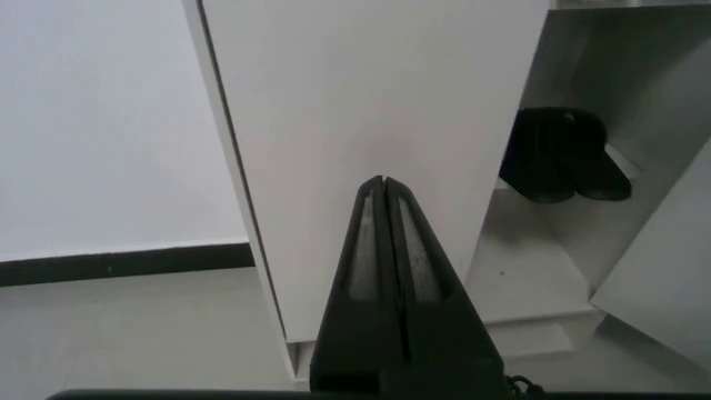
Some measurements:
Question: Determine whether the spot at [659, 163] is positioned farther from the camera than the spot at [204, 115]. (Y/N)
Answer: N

Question: Which is nearer in depth, the spot at [569, 73] or the spot at [646, 151]?
Answer: The spot at [646, 151]

Question: Find the distance between the spot at [514, 306] and the spot at [18, 118]. [cm]
Answer: 71.7 centimeters

Question: Using depth, how far is the spot at [659, 163] from the spot at [646, 151]? [cm]
Answer: 2.4 centimeters

Question: Check whether the distance from the camera to the spot at [558, 380] is below 40 centimeters. (Y/N)
Answer: N

